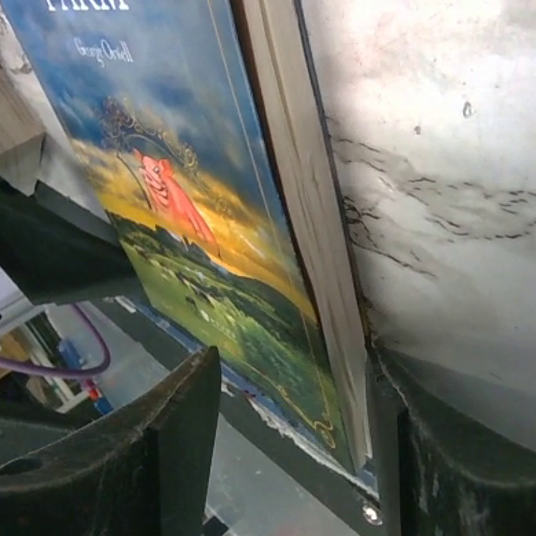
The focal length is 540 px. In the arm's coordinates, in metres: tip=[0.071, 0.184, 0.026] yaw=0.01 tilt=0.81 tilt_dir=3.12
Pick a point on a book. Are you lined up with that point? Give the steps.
Book: pixel (127, 36)
Going straight down, the gripper lands at: (304, 347)
Offset right in the picture ≈ -0.058 m
Offset up in the picture ≈ 0.070 m
Picture right, in the arm's axes = (cos(yaw), sin(yaw)) = (cos(0.01), sin(0.01)) = (1.000, 0.010)
Picture up, in the arm's axes = (-sin(yaw), cos(yaw)) = (-0.010, 1.000)
Move = offset right · picture right + offset up · picture up = -0.058 · (1.000, 0.010) + 0.070 · (-0.010, 1.000) = (-0.059, 0.069) m
Target = tip + move = (0.071, 0.184) + (-0.059, 0.069) = (0.012, 0.253) m
Length of the move = √((-0.059)² + 0.069²) = 0.091 m
Lined up (within 0.02 m)? 0.091 ≥ 0.02, so no
